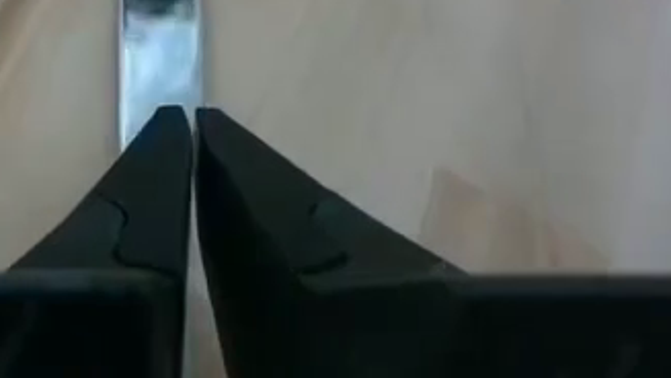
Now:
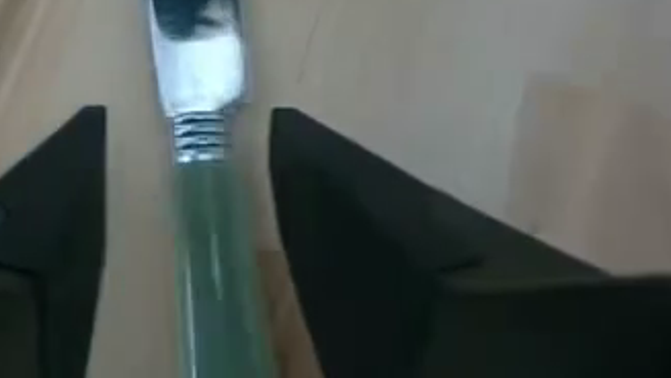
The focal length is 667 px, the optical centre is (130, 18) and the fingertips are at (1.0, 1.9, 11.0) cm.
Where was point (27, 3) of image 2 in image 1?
[9, 35]
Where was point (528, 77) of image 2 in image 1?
[438, 168]
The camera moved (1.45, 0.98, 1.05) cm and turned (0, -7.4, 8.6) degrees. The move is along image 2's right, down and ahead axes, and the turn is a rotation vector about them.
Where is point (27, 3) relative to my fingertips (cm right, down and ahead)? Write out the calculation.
In image 1: (9, 35)
Lens distortion: small
Without the rotation = (9, 35) rotated by (0, 7.4, -8.6) degrees = (100, 46)
Disparity in x = 100 − 27 = 73 px
Pixels from centre = 100 − 130 = -30 px
Depth = (focal length × move right − pixels from centre × move ahead) / disparity = (667 × 1.45 − (-30) × 1.05) / 73 = (967.15 − (-31.5)) / 73 = 998.65 / 73 = 13.7 cm
Right of the camera = (x − centre x) × depth / focal length = (27 − 130) × 13.7 / 667 = -2.1 cm
Down from the camera = (y − centre y) × depth / focal length = (3 − 18) × 13.7 / 667 = -0.3 cm
Offset = (right, down, depth) − fingertips = (-2.1, -0.3, 13.7) − (1.0, 1.9, 11.0) = (-3.1, -2.2, 2.7) cm
Between the fingers? no
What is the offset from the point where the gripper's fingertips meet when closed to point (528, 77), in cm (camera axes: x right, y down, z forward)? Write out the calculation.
In image 1: (438, 168)
Lens distortion: small
Without the rotation = (438, 168) rotated by (0, 7.4, -8.6) degrees = (571, 121)
Disparity in y = 121 − 77 = 44 px
Pixels from centre = 121 − 18 = 103 px
Depth = (focal length × move down − pixels from centre × move ahead) / disparity = (667 × 0.98 − 103 × 1.05) / 44 = (653.66 − 108.15) / 44 = 545.51 / 44 = 12.4 cm
Right of the camera = (x − centre x) × depth / focal length = (528 − 130) × 12.4 / 667 = 7.4 cm
Down from the camera = (y − centre y) × depth / focal length = (77 − 18) × 12.4 / 667 = 1.1 cm
Offset = (right, down, depth) − fingertips = (7.4, 1.1, 12.4) − (1.0, 1.9, 11.0) = (6.4, -0.8, 1.4) cm
Between the fingers? no
